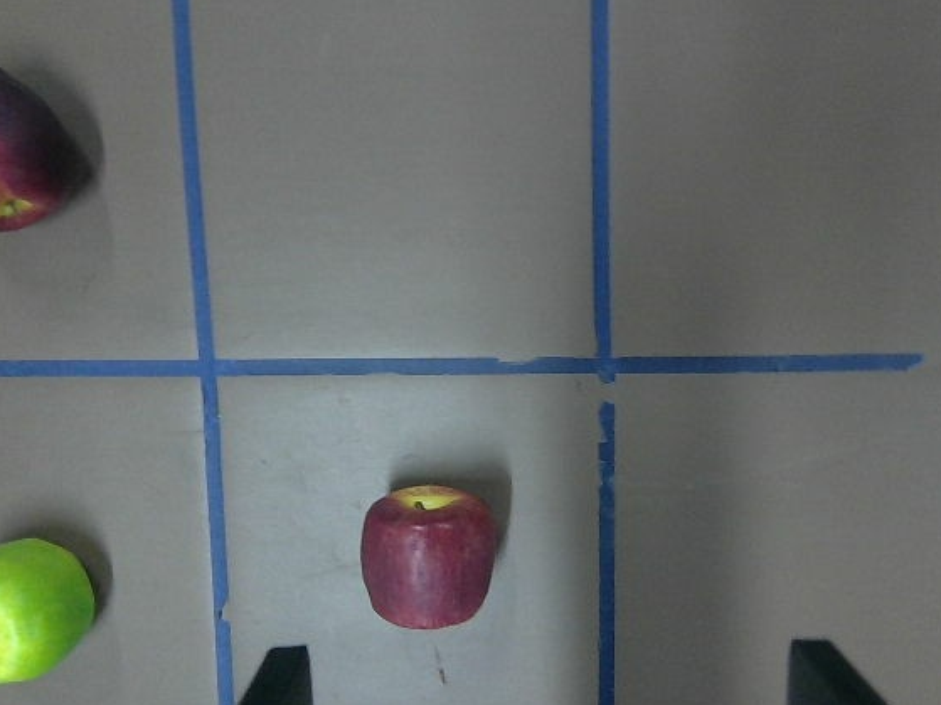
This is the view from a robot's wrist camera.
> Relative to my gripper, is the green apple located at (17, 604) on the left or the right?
Left, no doubt.
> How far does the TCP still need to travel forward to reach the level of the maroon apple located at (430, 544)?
About 242 mm, forward only.
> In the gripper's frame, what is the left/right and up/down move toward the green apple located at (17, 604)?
You'd move 272 mm left and 97 mm down.
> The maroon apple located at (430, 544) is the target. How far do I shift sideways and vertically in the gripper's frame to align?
You'd move 43 mm left and 56 mm down.
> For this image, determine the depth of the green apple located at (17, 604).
Depth: 430 mm.
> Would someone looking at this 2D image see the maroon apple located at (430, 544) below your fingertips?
No.
